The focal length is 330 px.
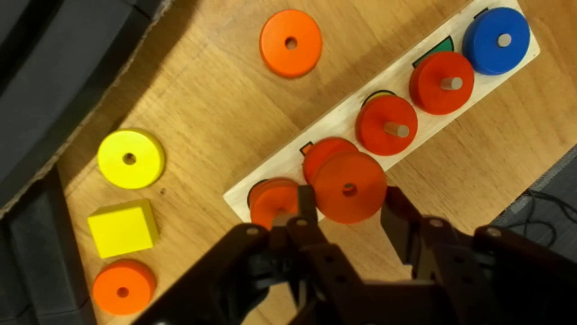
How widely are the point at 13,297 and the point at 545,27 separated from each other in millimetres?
380

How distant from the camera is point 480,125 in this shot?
0.227 m

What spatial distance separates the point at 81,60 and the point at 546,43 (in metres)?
0.274

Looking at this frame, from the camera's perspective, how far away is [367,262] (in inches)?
9.50

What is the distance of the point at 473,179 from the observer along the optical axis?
236 mm

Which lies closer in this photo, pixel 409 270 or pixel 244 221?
pixel 244 221

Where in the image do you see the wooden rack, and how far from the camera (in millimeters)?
[340, 119], 203 millimeters

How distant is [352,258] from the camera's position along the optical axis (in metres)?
0.240

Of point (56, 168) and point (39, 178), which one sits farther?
point (56, 168)

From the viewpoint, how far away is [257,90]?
8.11 inches

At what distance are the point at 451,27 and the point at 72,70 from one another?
20.3 centimetres

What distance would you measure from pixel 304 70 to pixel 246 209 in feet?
0.304

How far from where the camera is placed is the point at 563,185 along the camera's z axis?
128.5 centimetres

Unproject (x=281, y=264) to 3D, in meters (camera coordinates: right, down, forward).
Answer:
(-0.003, 0.036, 0.119)

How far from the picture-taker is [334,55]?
206mm

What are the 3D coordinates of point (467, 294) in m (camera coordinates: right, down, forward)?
(0.043, 0.031, 0.080)

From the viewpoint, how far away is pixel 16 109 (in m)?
0.148
